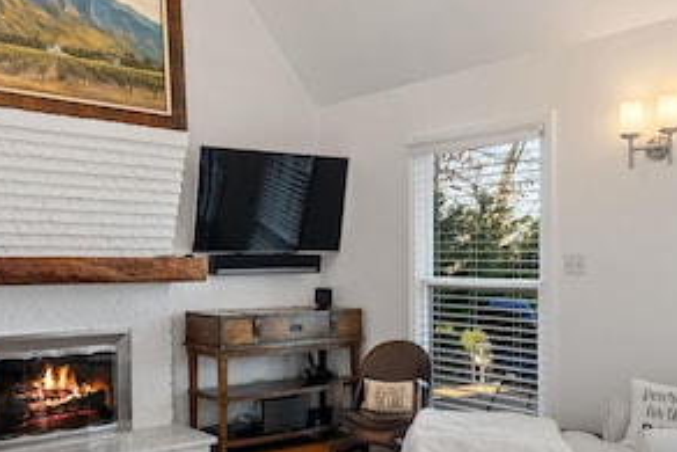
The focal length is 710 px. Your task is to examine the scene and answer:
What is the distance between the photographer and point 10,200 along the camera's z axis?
369cm

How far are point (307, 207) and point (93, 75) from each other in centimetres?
176

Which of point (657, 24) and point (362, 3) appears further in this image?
point (362, 3)

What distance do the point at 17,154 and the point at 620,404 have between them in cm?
335

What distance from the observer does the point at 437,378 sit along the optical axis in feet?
15.7

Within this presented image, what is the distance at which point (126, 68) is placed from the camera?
4176 millimetres

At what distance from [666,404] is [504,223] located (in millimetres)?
1484

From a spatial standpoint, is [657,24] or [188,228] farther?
[188,228]

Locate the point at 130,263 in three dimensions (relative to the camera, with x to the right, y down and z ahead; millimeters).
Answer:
(-1241, 222, 4077)

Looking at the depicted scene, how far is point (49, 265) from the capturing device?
3.70 m

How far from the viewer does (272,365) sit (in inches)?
199

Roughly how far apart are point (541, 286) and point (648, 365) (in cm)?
70

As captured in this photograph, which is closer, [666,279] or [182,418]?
[666,279]

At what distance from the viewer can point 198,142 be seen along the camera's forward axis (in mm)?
4840

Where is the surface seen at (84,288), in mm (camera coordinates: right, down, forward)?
(-1554, 381, 4131)

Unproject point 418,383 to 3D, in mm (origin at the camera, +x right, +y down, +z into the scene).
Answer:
(453, 948, 4294)

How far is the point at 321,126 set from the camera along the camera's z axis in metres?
5.57

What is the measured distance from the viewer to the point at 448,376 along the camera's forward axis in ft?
15.6

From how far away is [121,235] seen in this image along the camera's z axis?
425 centimetres

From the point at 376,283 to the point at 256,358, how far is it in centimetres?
100

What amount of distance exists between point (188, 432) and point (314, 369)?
115 cm
